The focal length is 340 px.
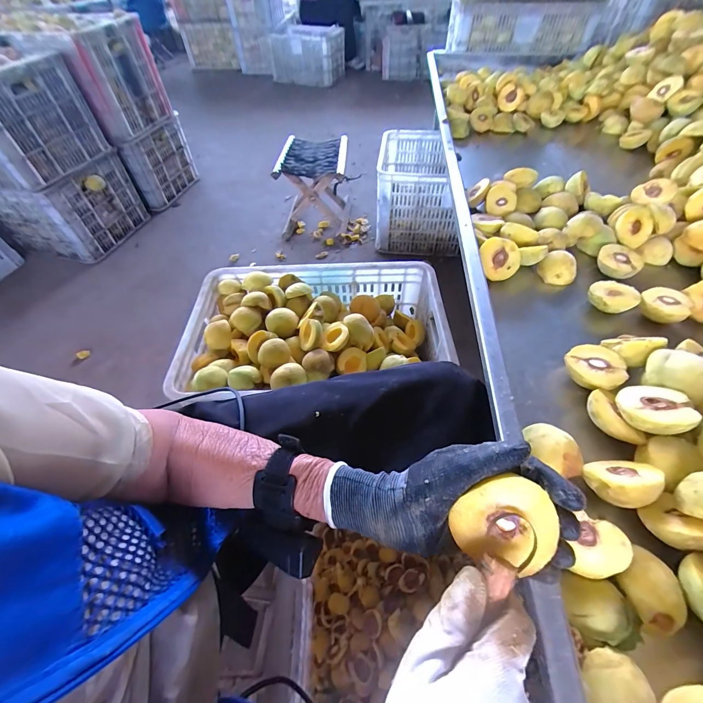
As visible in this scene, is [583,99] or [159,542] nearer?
[159,542]

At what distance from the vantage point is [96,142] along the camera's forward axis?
1060mm

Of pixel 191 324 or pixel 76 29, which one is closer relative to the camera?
pixel 191 324

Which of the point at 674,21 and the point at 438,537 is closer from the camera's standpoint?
the point at 438,537

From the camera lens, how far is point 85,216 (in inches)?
43.78

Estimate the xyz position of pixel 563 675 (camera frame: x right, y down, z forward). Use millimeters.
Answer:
(145, 221, 229)

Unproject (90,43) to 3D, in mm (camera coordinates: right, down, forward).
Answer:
(-730, -862, 938)

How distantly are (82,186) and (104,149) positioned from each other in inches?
5.62

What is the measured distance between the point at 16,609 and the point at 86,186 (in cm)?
134.7

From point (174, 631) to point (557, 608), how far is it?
0.914 ft

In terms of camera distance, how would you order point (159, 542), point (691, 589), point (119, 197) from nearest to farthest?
point (159, 542) < point (691, 589) < point (119, 197)

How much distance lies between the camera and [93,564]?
187 mm

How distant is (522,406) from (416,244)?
3.063 ft

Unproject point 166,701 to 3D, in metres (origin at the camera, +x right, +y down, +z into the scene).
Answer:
(-0.121, 0.228, 0.219)

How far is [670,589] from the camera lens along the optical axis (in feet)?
0.902

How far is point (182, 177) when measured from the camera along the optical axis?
1431 mm

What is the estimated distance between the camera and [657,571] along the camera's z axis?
0.929 feet

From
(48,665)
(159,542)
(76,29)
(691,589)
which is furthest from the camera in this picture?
(76,29)

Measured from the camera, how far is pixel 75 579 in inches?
6.85

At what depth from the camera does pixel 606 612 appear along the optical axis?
0.863ft

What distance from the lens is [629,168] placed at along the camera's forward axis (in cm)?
91.4

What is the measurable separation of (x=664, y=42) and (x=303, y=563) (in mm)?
1461

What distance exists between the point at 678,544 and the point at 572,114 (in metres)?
1.142
